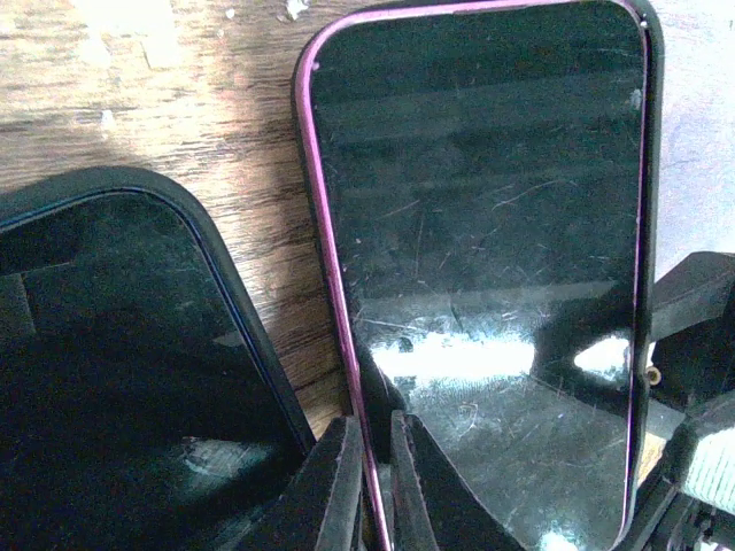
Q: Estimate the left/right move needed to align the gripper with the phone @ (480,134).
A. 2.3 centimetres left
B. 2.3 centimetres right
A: B. 2.3 centimetres right
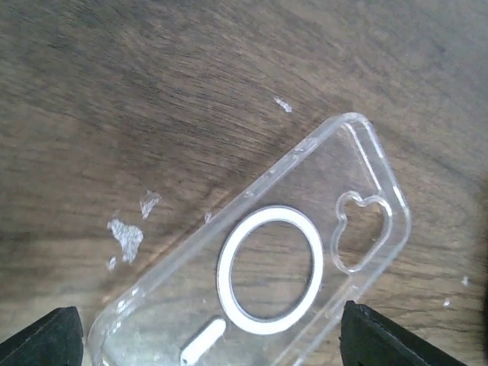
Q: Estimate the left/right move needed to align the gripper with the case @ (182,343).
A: 1.1 centimetres left
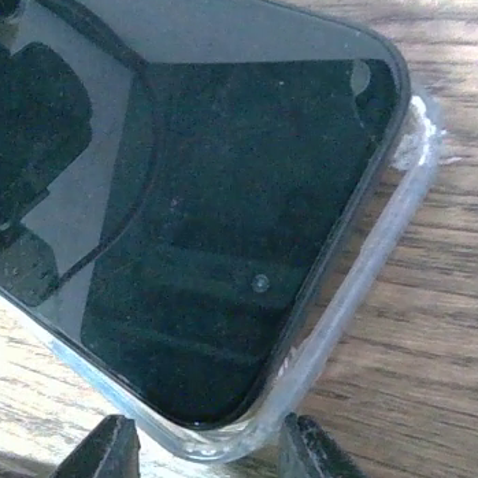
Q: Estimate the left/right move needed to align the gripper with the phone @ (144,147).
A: 1.2 centimetres left
